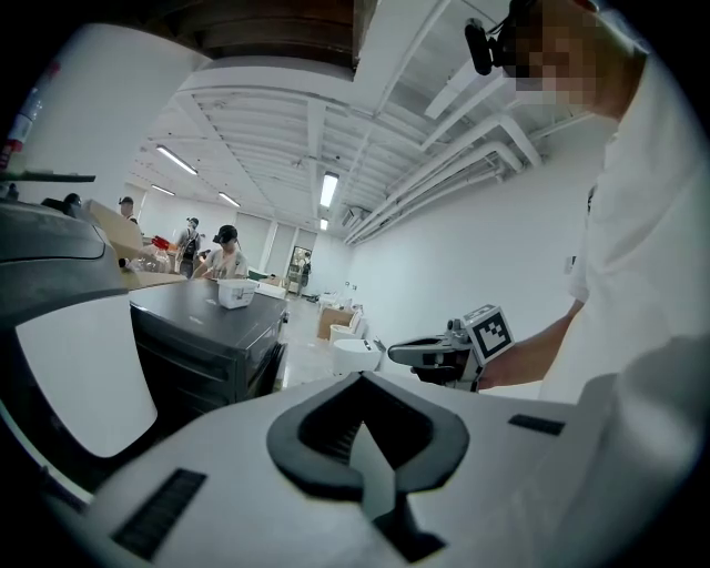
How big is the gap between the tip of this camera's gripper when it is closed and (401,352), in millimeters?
162

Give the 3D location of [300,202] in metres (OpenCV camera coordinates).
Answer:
(-1.505, -2.198, 3.990)

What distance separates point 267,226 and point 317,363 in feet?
13.579

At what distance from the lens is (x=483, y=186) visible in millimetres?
1186

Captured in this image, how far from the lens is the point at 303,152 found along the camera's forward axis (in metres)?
1.904

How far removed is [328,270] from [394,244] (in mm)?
2420

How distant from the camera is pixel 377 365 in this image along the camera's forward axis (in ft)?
7.289

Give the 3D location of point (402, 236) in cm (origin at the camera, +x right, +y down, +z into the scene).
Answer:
(73.0, -80.1, 261.0)

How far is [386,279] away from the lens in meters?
2.776

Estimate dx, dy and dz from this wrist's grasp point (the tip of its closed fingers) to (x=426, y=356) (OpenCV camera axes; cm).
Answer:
(9.8, 5.5, 12.4)

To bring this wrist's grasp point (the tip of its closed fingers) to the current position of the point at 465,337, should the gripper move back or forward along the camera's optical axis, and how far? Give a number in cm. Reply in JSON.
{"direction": "forward", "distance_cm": 11.2}

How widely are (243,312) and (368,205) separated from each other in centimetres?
326.3

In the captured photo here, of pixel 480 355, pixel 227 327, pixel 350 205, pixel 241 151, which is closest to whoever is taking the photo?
pixel 480 355

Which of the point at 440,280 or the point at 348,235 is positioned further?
the point at 348,235

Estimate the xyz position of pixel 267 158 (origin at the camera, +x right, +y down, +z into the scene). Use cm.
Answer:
(-152.9, -219.2, 223.7)

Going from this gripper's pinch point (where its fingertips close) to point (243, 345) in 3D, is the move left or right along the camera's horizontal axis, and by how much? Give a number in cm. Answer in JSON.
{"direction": "left", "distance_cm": 28.6}

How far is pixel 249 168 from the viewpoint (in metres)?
2.627

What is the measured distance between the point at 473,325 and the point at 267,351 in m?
0.595

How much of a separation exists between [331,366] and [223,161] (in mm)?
4365

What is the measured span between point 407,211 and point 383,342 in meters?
1.960

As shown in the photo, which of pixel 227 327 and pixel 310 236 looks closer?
pixel 227 327

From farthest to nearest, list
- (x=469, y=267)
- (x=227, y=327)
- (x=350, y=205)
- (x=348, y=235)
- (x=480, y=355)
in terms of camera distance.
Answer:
1. (x=348, y=235)
2. (x=350, y=205)
3. (x=469, y=267)
4. (x=227, y=327)
5. (x=480, y=355)

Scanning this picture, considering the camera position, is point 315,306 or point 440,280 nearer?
point 440,280

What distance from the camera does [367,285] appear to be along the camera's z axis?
359.9 centimetres

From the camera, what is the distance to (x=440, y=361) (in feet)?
0.748

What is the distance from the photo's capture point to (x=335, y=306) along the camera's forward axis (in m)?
3.350

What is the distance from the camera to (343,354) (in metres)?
2.067
